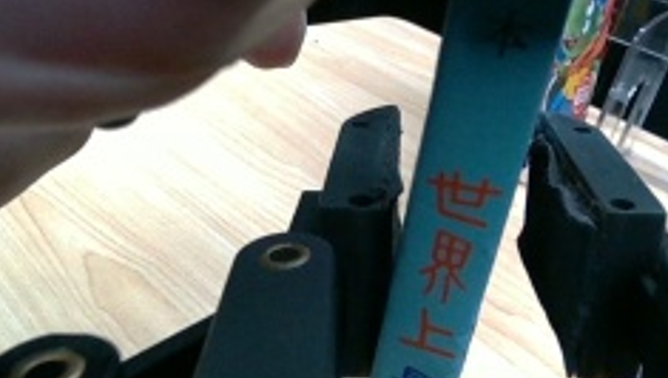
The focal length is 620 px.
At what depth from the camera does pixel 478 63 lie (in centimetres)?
7.6

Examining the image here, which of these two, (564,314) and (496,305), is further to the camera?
(496,305)

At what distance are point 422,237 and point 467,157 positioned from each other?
0.015 m

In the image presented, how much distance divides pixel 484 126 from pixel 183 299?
0.711ft

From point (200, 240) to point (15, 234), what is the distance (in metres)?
0.077

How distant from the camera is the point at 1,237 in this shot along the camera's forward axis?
0.288 m

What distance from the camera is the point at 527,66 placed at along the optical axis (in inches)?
2.93

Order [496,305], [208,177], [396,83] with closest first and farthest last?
[496,305] < [208,177] < [396,83]

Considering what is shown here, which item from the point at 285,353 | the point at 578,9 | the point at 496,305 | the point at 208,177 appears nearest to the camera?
the point at 285,353

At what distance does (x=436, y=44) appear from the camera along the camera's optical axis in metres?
0.637

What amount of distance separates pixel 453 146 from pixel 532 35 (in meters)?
0.018

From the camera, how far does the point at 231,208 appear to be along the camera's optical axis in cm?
33.2

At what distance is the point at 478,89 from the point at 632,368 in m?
0.054

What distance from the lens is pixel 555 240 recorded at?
10.3cm

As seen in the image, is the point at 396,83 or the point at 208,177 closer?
the point at 208,177

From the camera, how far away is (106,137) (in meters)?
0.369

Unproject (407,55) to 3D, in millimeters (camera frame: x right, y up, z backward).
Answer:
(72, 129, -585)

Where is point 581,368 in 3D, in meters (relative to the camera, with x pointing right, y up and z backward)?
(0.040, -0.029, -0.097)

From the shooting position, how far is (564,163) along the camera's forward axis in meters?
0.107

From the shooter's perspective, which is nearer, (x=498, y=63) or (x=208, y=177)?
(x=498, y=63)

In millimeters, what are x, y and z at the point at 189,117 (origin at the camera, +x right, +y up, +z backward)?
(-91, 46, -405)

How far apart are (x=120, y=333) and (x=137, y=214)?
7.8 cm

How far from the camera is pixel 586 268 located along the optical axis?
0.090m
